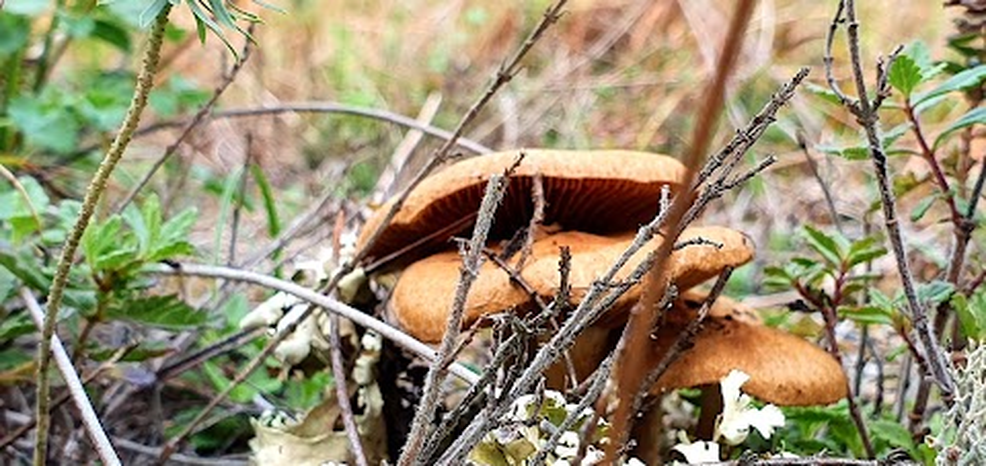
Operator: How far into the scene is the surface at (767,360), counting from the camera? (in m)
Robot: 0.291 m.
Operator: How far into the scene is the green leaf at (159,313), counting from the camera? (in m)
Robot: 0.302 m.
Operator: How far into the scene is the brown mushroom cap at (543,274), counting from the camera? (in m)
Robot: 0.276 m.
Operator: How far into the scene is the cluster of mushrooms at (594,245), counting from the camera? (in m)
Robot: 0.294 m.
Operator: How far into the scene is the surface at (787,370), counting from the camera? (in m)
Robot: 0.289 m.
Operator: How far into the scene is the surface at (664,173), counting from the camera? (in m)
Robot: 0.292 m.
